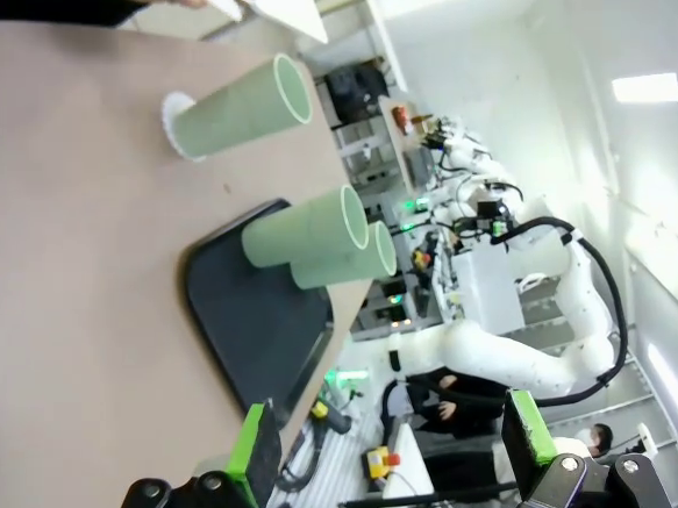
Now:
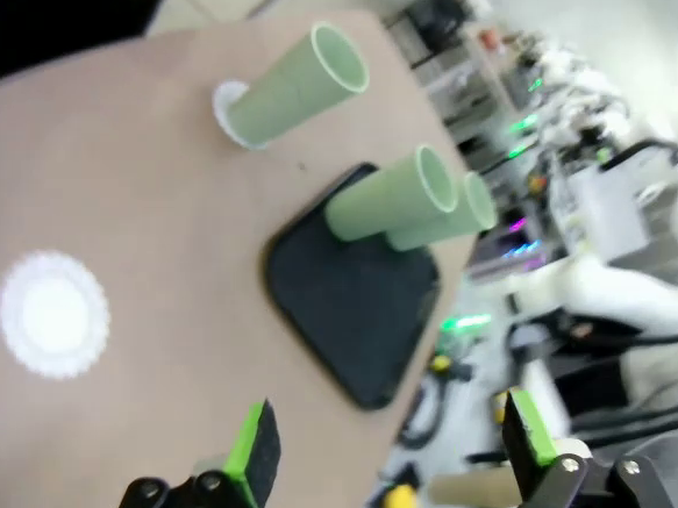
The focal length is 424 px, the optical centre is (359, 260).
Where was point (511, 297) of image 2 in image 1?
[394, 353]
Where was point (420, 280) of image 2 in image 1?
[316, 320]
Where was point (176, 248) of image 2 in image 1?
[107, 231]
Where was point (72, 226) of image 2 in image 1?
[19, 180]
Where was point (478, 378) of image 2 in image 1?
[354, 432]
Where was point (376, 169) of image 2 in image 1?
[290, 205]
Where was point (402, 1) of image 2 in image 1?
[326, 66]
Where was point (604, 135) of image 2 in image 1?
[501, 210]
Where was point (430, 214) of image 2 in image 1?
[343, 248]
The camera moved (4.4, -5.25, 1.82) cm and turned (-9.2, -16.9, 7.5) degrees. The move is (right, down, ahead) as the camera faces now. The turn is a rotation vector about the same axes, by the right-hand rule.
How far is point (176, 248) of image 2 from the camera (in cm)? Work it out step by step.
In image 1: (107, 231)
Lens distortion: too large to triangulate
Depth: about 38.5 cm
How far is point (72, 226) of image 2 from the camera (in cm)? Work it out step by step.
In image 1: (19, 180)
Lens distortion: too large to triangulate
Depth: about 30.6 cm
